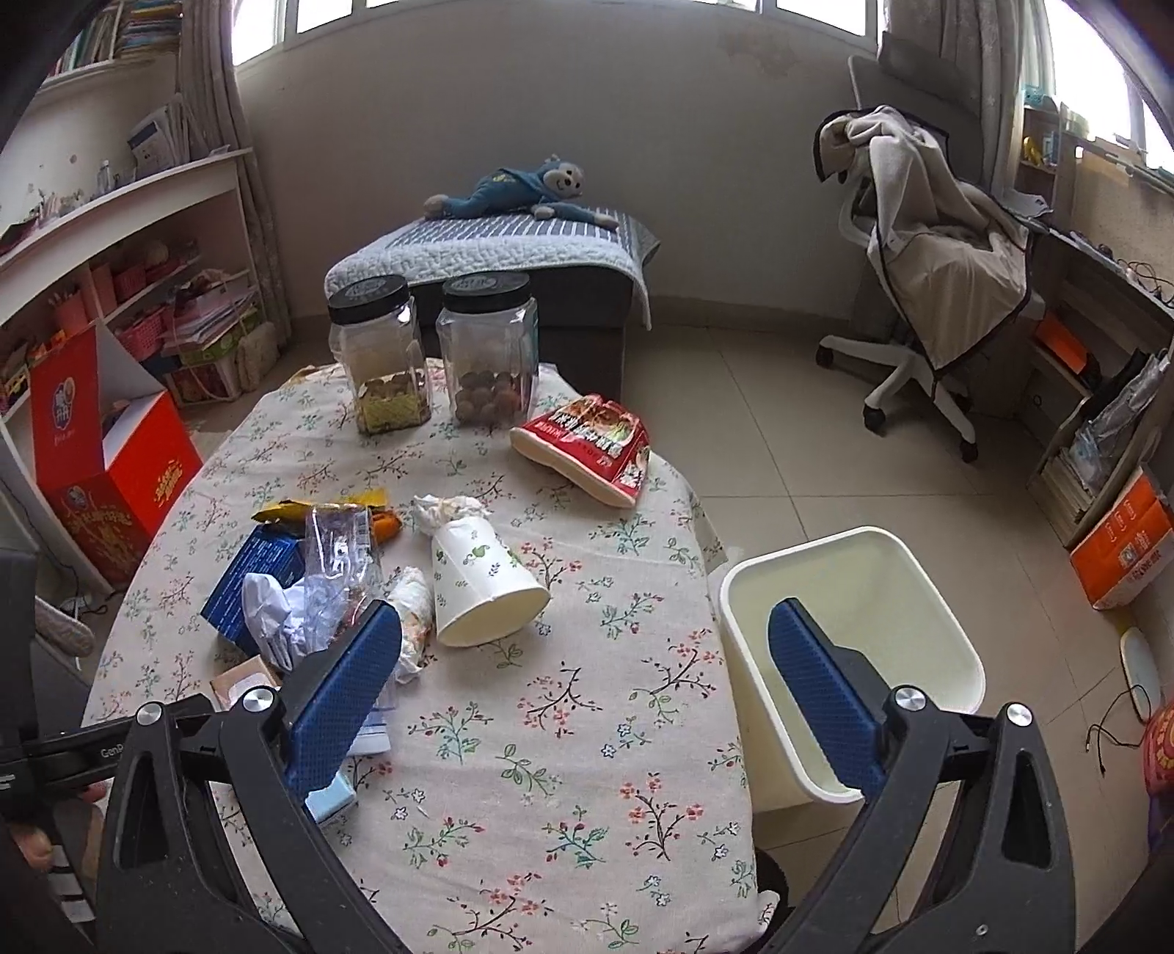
width (the red snack bag @ (588, 441)) ... 11.9 cm.
larger camera distance the table @ (588, 771) or the red snack bag @ (588, 441) ... The red snack bag.
the paper cup @ (485, 588) depth value ... 28.7 cm.
d(the table @ (588, 771), the white bin @ (866, 588)) ... 34.9 cm.
camera depth of the white bin @ (866, 588) ... 41.0 cm.
